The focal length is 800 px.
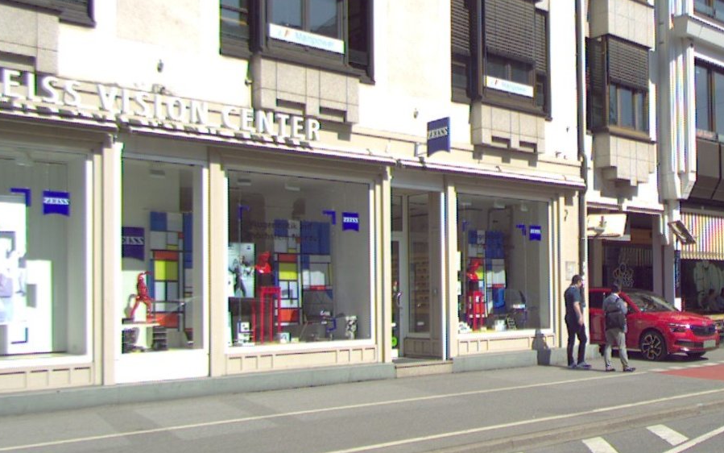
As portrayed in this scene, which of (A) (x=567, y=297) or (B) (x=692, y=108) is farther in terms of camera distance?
(B) (x=692, y=108)

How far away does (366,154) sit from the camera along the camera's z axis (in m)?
13.6

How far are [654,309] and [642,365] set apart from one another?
2.04 metres

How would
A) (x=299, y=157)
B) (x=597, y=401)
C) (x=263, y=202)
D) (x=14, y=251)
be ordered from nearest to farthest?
(x=597, y=401) → (x=14, y=251) → (x=299, y=157) → (x=263, y=202)

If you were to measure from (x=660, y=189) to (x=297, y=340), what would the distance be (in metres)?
10.2

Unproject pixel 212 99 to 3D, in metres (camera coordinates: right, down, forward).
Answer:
(-2.14, -1.80, 12.51)

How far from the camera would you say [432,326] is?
14.9m

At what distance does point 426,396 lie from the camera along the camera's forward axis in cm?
1145

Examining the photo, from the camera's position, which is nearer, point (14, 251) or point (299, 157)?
point (14, 251)

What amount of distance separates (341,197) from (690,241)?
30.9 ft

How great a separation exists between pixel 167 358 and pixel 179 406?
1.06m

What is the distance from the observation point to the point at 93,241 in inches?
448

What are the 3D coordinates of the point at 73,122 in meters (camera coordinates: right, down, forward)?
(-3.60, -1.26, 11.08)

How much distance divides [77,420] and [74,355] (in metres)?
1.42

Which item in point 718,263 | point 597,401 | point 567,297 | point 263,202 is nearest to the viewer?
point 597,401

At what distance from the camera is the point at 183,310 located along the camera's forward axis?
43.1 feet

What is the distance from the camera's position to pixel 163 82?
12130 millimetres

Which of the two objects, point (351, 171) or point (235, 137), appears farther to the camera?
point (351, 171)

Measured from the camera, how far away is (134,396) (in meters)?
11.3

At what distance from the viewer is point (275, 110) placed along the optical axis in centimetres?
1282

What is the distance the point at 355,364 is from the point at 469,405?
316cm

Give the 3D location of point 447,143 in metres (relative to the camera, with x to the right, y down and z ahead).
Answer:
(1.50, -1.38, 13.79)

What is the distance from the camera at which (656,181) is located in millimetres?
19504
